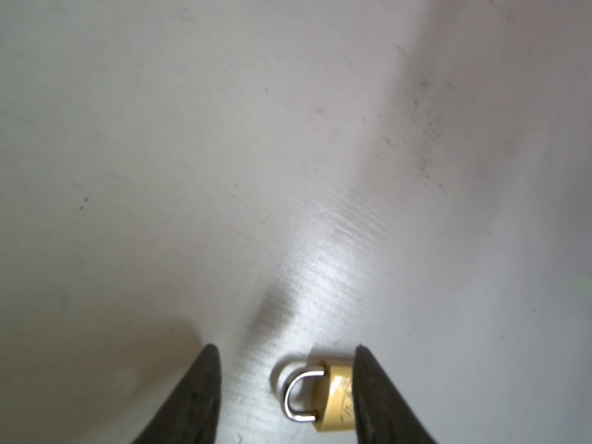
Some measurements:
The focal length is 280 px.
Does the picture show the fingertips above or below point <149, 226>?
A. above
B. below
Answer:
B. below
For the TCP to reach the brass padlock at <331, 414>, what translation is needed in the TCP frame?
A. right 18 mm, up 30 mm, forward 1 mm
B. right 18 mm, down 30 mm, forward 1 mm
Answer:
B. right 18 mm, down 30 mm, forward 1 mm
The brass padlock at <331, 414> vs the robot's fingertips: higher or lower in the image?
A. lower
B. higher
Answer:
A. lower
